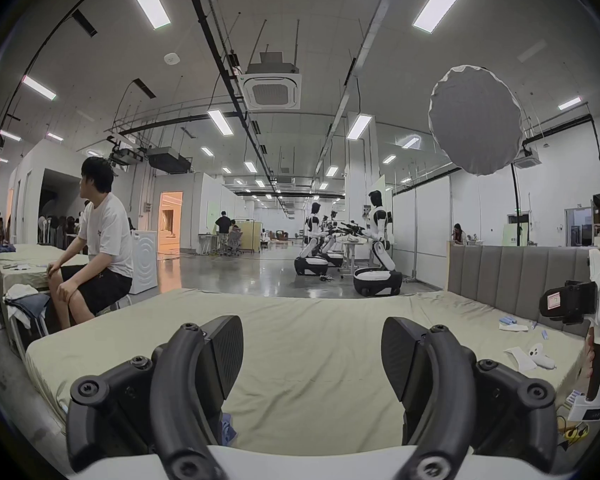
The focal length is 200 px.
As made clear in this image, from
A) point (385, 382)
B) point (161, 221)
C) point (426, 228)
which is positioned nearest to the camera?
point (385, 382)

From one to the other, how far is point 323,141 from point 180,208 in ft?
20.02

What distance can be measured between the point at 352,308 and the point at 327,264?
3.17m

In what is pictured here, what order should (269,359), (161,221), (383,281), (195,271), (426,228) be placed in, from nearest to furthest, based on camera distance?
(269,359) → (383,281) → (426,228) → (195,271) → (161,221)

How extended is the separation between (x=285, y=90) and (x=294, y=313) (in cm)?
338.5

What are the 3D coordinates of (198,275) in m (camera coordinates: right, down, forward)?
(-2.198, 0.790, 3.970)

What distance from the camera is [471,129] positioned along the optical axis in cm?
92.6

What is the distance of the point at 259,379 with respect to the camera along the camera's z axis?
450 millimetres

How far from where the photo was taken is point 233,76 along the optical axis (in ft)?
8.43

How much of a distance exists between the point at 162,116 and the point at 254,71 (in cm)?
535.4

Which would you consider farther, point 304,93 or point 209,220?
point 209,220

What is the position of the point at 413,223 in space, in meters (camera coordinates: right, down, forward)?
(2.208, -0.309, 3.475)

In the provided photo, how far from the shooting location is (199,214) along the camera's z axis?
6.59 metres

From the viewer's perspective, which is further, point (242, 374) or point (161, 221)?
point (161, 221)

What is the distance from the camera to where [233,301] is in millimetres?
1083

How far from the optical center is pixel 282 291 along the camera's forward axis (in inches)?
122.87

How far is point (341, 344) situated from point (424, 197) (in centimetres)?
336.5

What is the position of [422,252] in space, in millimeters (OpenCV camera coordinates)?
(2196, 249, 3173)

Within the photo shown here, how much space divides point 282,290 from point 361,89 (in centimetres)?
571.6

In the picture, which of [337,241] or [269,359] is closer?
[269,359]

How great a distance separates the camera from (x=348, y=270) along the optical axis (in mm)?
4820

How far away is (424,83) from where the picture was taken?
3580 mm

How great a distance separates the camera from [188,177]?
660.9 cm
